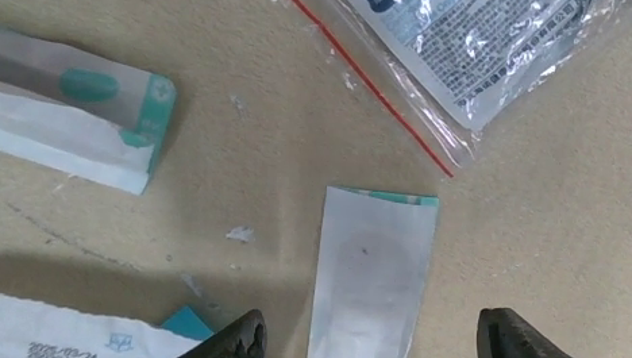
<question>Any idea how far the spot at (241, 3) is from the spot at (534, 45), in inches?</question>
<answer>As the crow flies, the spot at (241, 3) to the spot at (534, 45) is 2.8 inches.</answer>
<question>depth from camera for the spot at (463, 311)
(Unit: inches)</question>
<answer>In camera coordinates, the spot at (463, 311) has a depth of 7.2 inches.</answer>
<question>What's the spatial distance between the spot at (12, 322) and the spot at (463, 311), in inches?</question>
<answer>The 3D distance between the spot at (12, 322) and the spot at (463, 311) comes to 5.0 inches.</answer>
